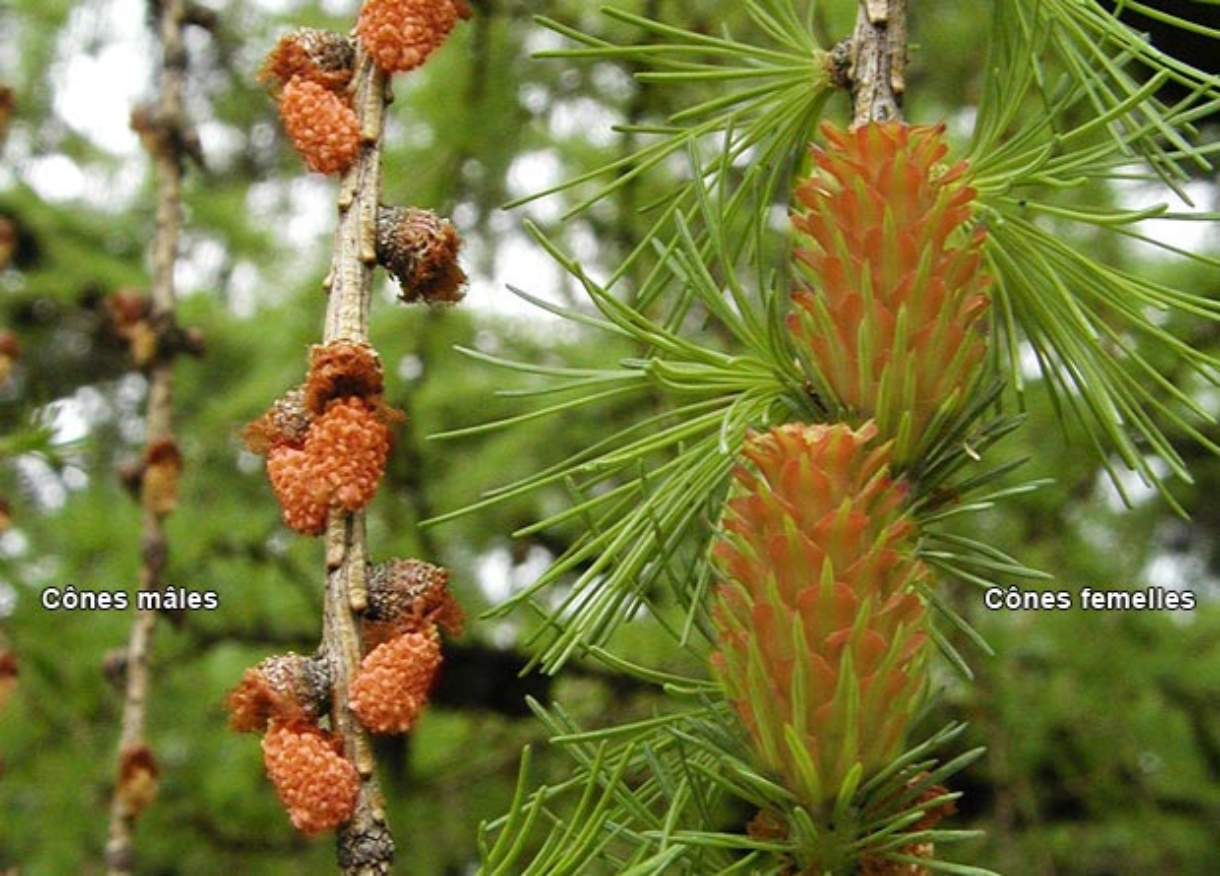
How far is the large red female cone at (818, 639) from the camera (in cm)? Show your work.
Opposite edges: (818, 425), (816, 809)
Physical span ~ 2.5 cm
Span in pixels = sqrt((818 - 816)**2 + (809 - 425)**2) = 384 px
Focal length ~ 3240 px
Distance = focal length * physical span / span in pixels = 3240 * 2.5 / 384 = 21.1 cm
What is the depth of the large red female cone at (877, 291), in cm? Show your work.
Opposite edges: (911, 125), (898, 462)
Physical span ~ 2.3 cm
Span in pixels = sqrt((911 - 898)**2 + (462 - 125)**2) = 337 px
Distance = focal length * physical span / span in pixels = 3240 * 2.3 / 337 = 22.1 cm
